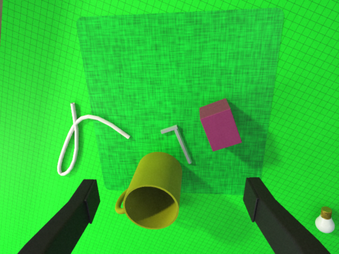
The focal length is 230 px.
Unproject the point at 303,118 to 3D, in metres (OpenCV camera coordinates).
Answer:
(0.222, -0.014, 0.376)

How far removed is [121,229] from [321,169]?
0.426 m

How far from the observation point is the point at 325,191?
42.4cm

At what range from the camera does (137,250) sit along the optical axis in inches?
21.14

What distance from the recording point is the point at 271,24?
0.328m

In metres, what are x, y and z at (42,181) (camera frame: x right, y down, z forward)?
(-0.269, 0.117, 0.485)

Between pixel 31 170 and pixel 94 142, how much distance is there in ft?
0.541

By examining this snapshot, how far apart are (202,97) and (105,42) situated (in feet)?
0.588

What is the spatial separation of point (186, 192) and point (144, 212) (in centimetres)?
10.3

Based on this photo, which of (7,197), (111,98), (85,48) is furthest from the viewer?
(7,197)

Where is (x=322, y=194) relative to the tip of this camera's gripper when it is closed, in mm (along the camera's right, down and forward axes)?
(286, 83, 267)

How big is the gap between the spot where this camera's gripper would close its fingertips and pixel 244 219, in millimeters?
375

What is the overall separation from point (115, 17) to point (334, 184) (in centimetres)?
47.5

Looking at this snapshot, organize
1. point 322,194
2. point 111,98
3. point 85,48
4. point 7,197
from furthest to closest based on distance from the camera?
1. point 7,197
2. point 322,194
3. point 111,98
4. point 85,48

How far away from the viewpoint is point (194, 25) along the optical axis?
339 millimetres

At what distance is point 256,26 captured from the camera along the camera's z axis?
0.331 metres

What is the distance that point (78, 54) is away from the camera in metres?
0.374

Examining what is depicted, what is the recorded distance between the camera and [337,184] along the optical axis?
0.416 m

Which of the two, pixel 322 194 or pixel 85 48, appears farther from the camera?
pixel 322 194

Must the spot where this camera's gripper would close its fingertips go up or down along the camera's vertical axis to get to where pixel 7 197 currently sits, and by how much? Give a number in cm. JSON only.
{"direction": "down", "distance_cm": 11.4}

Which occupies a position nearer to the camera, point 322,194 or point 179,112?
point 179,112

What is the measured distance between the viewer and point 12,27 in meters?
0.368

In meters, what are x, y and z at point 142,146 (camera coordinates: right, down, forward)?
(-0.050, 0.036, 0.426)

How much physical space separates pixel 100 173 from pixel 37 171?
13.8 centimetres

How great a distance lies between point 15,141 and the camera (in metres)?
0.453

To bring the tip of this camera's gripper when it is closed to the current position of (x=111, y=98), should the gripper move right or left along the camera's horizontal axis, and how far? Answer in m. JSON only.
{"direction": "left", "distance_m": 0.101}

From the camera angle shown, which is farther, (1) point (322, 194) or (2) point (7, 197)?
(2) point (7, 197)
